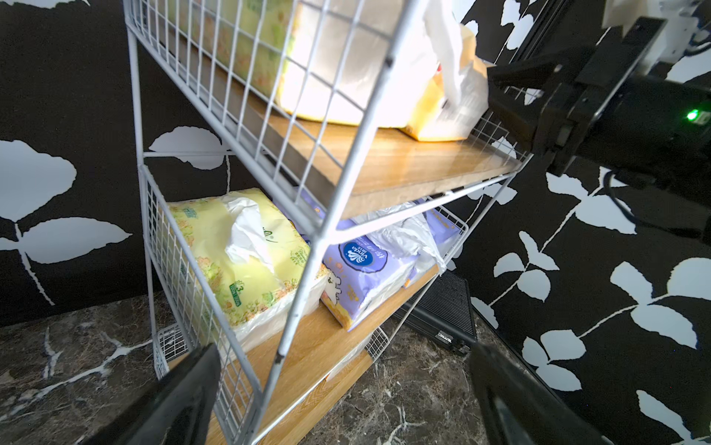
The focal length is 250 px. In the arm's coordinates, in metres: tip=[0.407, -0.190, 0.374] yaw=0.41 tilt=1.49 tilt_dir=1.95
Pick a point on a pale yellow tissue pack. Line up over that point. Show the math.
Pale yellow tissue pack: at (255, 294)
Spot straight below the gripper: below the picture
Error right in the picture ≈ -0.046 m
Error up in the picture ≈ 0.062 m
Picture right, in the arm's axes = (cos(yaw), sin(yaw)) = (cos(0.41), sin(0.41)) = (0.917, 0.399)
Picture up, in the arm's axes = (-sin(yaw), cos(yaw)) = (-0.399, 0.917)
Move = error right × picture right + error up × picture up = -0.046 × (0.917, 0.399) + 0.062 × (-0.399, 0.917) = (-0.067, 0.038) m
Target = tip + move = (0.407, -0.190) + (-0.067, 0.038) = (0.340, -0.152) m
Length of the move = √((-0.067)² + 0.038²) = 0.077 m
Lined up before the move (within 0.02 m)? 0.077 ≥ 0.02, so no
